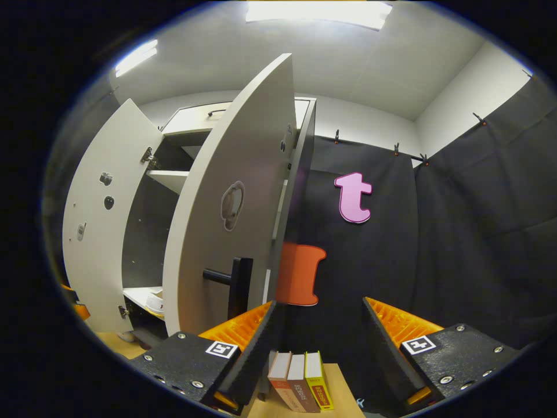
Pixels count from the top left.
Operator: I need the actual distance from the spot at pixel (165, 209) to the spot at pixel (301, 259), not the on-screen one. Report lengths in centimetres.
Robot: My estimate is 58.7 cm.
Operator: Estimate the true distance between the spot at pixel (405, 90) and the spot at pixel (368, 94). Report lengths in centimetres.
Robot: Somewhere around 38.3 cm.
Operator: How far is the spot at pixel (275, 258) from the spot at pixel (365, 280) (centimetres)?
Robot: My estimate is 50.7 cm.
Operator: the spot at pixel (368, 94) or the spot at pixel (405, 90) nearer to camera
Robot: Closer: the spot at pixel (405, 90)
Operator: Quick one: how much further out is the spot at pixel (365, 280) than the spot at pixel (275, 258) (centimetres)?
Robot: by 29.3 cm
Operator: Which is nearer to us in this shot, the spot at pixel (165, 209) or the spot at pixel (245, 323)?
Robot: Looks like the spot at pixel (245, 323).
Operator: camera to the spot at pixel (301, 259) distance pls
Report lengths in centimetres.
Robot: About 70.3 cm from the camera.
